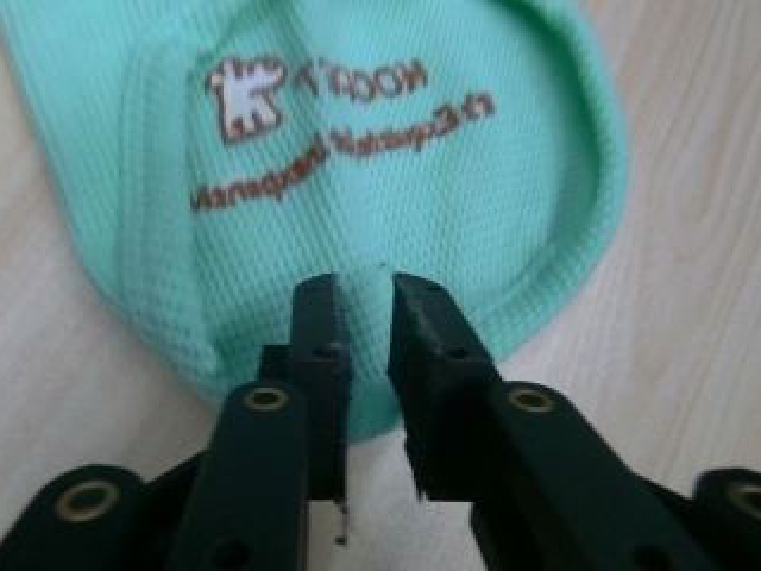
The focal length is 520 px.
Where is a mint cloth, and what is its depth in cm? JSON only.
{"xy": [291, 139], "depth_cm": 11.0}
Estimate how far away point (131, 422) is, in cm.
10.9
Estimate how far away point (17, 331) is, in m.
0.110
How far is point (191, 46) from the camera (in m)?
0.114
